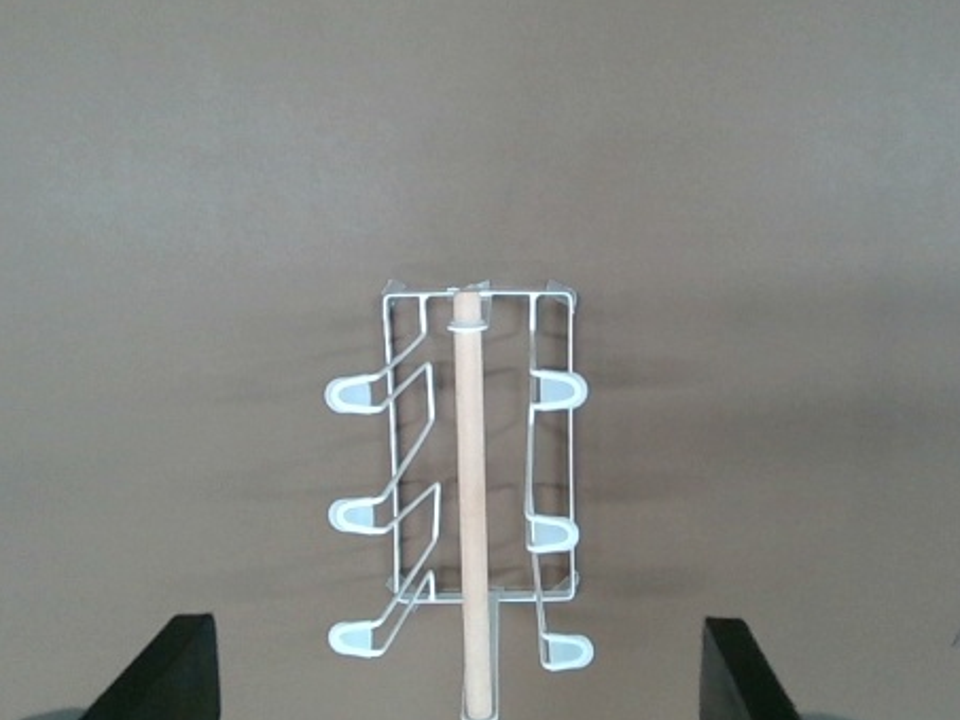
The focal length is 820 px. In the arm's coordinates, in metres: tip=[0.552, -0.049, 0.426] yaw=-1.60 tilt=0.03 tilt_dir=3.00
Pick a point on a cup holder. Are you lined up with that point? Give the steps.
Cup holder: at (463, 496)
Spot straight below the gripper: (499, 376)
Gap right in the image ~ -0.017 m
Gap up in the image ~ -0.039 m
Image right, in the arm's axes = (cos(yaw), sin(yaw)) = (cos(-1.60), sin(-1.60)) = (-0.029, -1.000)
Image up, in the arm's axes = (-sin(yaw), cos(yaw)) = (1.000, -0.029)
Move = gap right * image right + gap up * image up = -0.017 * (-0.029, -1.000) + (-0.039) * (1.000, -0.029) = (-0.039, 0.018) m
Goal = tip + move = (0.552, -0.049) + (-0.039, 0.018) = (0.513, -0.031) m
Length of the move = sqrt((-0.039)**2 + 0.018**2) = 0.043 m
Lined up (within 0.02 m)? 0.043 >= 0.02, so no
